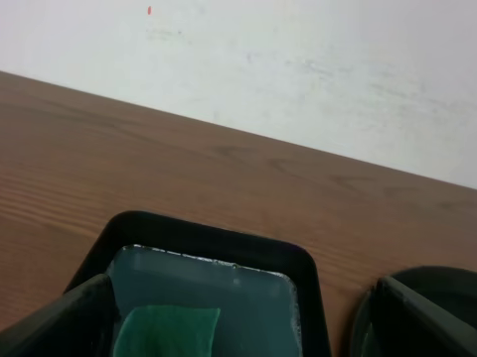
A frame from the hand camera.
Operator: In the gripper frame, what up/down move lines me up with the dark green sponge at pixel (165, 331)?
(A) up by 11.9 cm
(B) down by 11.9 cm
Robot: (B) down by 11.9 cm
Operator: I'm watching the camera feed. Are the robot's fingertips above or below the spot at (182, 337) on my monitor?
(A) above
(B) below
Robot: (A) above
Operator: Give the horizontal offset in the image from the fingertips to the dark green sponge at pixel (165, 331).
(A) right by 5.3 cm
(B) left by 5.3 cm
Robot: (B) left by 5.3 cm
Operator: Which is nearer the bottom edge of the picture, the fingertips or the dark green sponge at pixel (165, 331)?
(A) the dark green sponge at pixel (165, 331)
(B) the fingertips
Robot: (A) the dark green sponge at pixel (165, 331)
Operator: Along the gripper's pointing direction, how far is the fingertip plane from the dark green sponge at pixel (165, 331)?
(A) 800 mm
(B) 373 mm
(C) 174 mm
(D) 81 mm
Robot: (D) 81 mm
